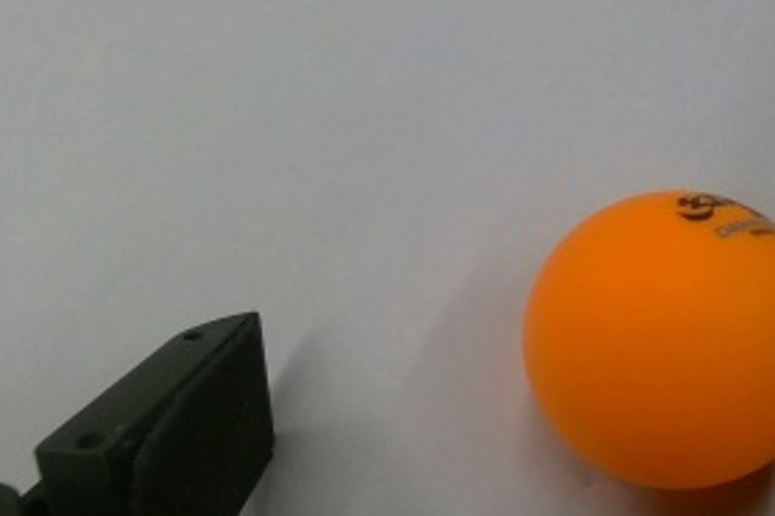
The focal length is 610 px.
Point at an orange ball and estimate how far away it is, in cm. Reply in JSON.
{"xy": [678, 316], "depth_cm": 6.9}
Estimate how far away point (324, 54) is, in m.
0.135
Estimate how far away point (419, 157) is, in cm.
12.3
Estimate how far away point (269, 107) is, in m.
0.129
